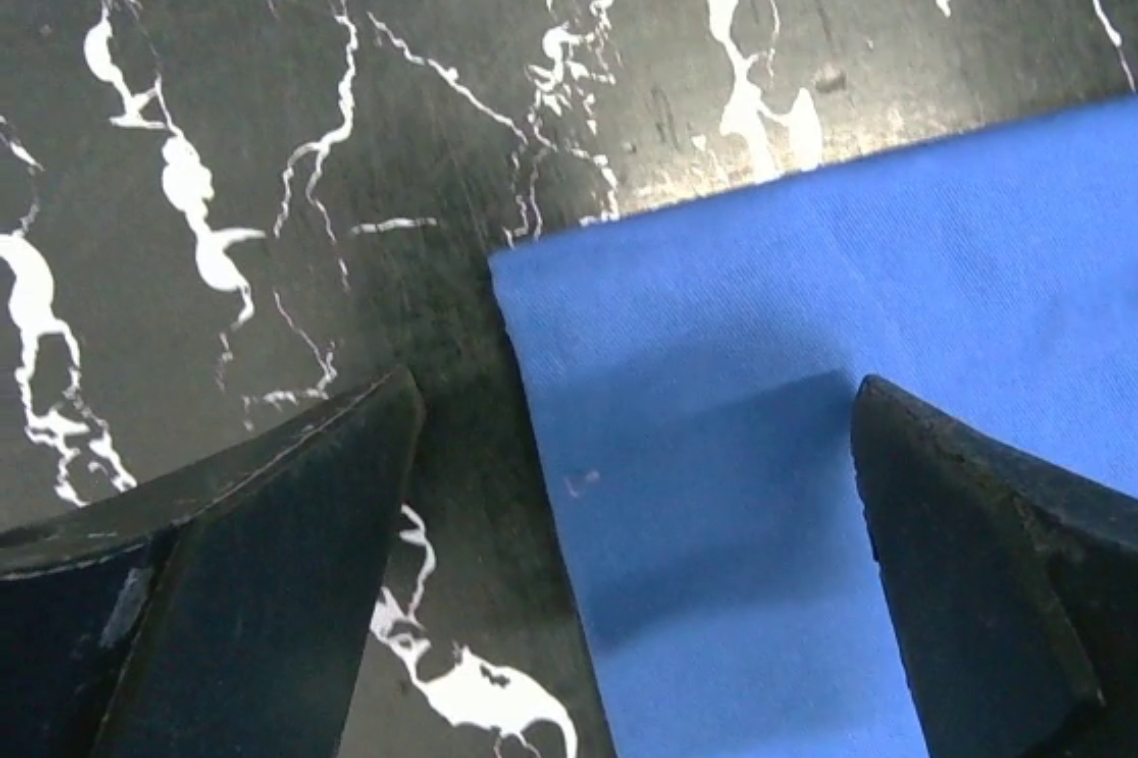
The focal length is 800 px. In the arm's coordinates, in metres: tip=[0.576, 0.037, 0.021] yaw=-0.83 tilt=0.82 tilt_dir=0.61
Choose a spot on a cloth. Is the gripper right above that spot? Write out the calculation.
Cloth: at (1081, 280)
Going straight down, the gripper lands at: (627, 389)
Error right in the picture ≈ 0.090 m
Error up in the picture ≈ 0.020 m
Picture right, in the arm's axes = (cos(yaw), sin(yaw)) = (cos(-0.83), sin(-0.83)) = (0.675, -0.738)
Picture up, in the arm's axes = (-sin(yaw), cos(yaw)) = (0.738, 0.675)
Move = error right · picture right + error up · picture up = 0.090 · (0.675, -0.738) + 0.020 · (0.738, 0.675) = (0.076, -0.053) m
Goal = tip + move = (0.576, 0.037) + (0.076, -0.053) = (0.652, -0.016) m
Length of the move = √(0.076² + (-0.053)²) = 0.093 m
Lined up (within 0.02 m)? 0.093 ≥ 0.02, so no
